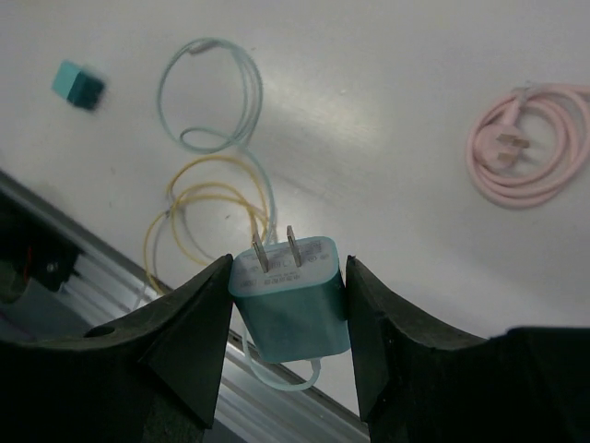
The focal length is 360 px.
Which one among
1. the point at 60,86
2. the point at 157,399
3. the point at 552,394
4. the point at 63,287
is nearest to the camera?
the point at 552,394

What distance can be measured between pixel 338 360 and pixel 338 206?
15.7cm

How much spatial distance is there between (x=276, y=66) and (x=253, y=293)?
309 millimetres

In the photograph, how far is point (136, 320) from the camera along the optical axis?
0.271 feet

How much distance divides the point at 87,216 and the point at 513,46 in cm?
49.8

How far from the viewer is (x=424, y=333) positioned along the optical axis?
7.2 centimetres

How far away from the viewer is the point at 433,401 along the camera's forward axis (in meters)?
0.052

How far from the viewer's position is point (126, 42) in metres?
0.424

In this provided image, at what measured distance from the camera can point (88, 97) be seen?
432 millimetres

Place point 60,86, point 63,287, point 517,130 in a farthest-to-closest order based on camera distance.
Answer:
1. point 63,287
2. point 60,86
3. point 517,130

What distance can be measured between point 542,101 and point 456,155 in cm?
7.8

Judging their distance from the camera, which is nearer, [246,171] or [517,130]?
[517,130]

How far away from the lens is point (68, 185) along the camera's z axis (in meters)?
0.460

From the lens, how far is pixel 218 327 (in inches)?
4.52

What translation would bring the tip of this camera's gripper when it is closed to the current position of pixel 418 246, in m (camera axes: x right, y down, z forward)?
(0.115, 0.007, 0.193)

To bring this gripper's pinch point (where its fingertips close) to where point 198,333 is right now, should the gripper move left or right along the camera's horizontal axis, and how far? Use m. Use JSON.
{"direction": "left", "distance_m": 0.022}

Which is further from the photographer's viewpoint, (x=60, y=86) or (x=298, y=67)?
(x=60, y=86)

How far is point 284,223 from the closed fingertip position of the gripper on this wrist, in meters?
0.231

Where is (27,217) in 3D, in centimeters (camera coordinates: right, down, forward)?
(-35.9, -0.3, 46.7)

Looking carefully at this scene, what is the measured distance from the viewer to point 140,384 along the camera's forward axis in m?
0.063

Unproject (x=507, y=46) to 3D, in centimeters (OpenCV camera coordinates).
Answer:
(18.0, -15.1, 31.4)

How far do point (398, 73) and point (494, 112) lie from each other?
93mm

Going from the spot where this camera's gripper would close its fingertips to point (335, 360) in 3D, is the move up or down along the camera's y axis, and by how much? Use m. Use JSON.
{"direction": "down", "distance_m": 0.126}

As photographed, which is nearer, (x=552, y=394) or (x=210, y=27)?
(x=552, y=394)

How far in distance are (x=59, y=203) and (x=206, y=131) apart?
9.10 inches

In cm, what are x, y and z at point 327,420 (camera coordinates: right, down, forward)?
(2.6, 20.9, 37.4)

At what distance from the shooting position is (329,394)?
0.375 meters
